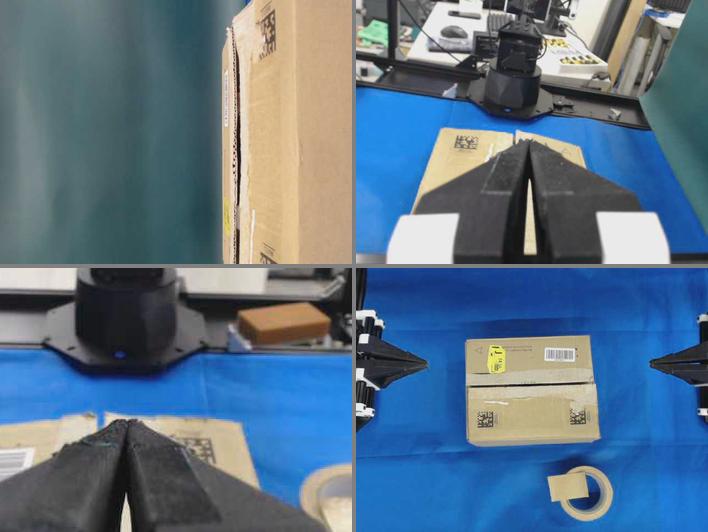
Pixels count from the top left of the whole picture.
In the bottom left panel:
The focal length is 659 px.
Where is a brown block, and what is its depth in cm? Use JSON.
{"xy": [285, 323], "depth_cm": 80.3}
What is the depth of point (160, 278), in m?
0.74
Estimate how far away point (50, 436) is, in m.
0.46
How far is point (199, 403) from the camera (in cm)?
69.8
